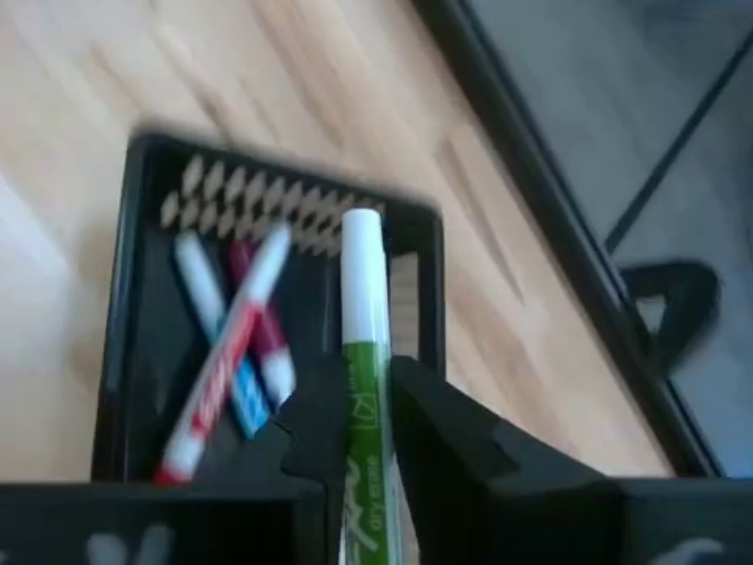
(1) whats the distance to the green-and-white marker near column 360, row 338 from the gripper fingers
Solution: 10 millimetres
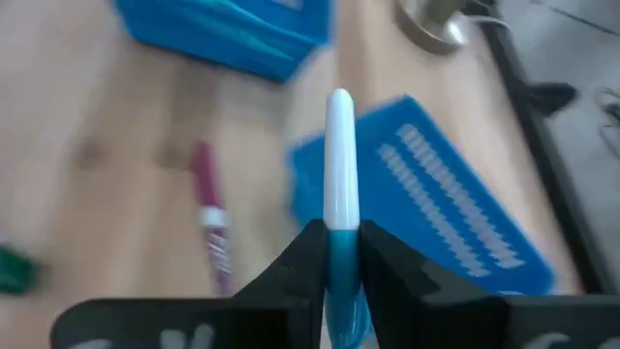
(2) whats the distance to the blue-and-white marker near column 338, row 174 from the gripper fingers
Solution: 20 millimetres
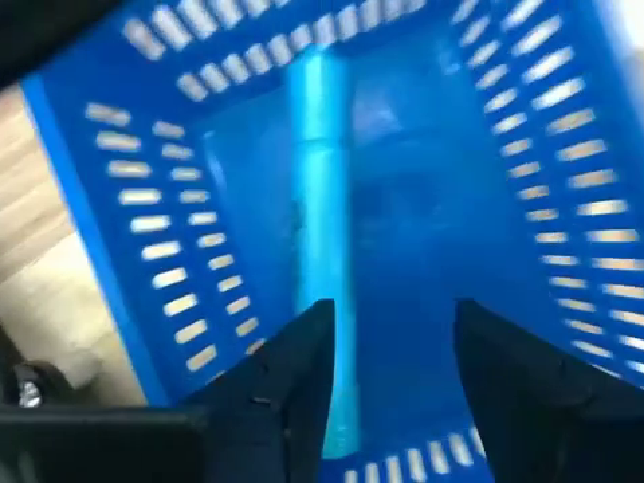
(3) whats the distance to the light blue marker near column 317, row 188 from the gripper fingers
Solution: 47 millimetres
